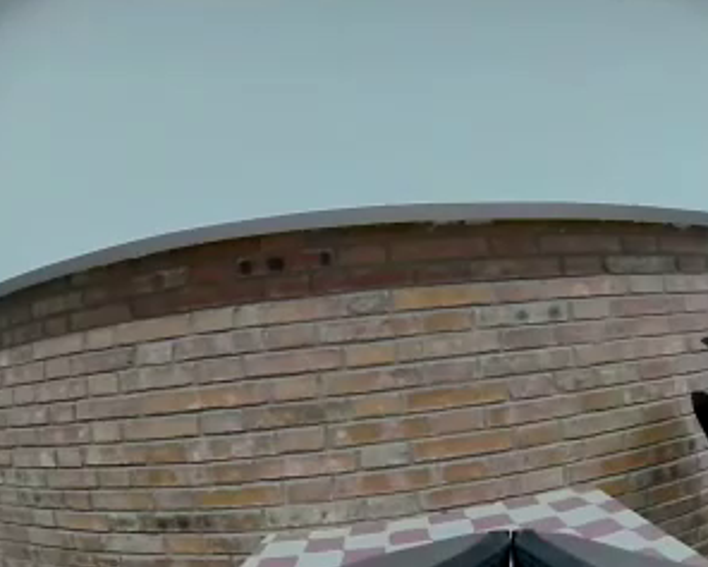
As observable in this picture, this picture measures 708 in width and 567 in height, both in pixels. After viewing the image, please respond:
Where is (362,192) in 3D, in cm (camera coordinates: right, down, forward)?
(1.2, -18.4, 76.8)

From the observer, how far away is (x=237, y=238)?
0.94 metres

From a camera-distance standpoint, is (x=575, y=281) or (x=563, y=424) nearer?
(x=563, y=424)

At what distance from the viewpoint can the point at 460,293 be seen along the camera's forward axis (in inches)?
32.24

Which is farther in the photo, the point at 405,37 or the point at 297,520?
the point at 405,37

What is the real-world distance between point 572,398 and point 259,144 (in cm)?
91.9

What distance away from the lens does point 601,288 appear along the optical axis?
2.494 feet

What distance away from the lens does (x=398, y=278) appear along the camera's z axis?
852 mm

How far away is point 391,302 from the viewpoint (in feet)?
2.76

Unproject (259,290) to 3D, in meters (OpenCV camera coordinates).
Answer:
(-0.219, 0.014, 0.903)

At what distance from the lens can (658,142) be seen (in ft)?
2.29

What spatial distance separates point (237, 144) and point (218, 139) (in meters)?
0.05

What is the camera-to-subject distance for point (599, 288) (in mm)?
761

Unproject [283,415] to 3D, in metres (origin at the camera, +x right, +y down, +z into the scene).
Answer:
(-0.171, 0.288, 0.829)

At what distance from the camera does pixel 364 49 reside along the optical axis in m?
0.86

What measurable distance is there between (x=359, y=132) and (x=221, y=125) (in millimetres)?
321

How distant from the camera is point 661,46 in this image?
76.9 cm

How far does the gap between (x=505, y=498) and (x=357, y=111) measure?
0.94 meters

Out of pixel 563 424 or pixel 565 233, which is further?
pixel 565 233

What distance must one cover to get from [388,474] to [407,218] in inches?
22.45

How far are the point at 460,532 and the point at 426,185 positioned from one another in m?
0.72
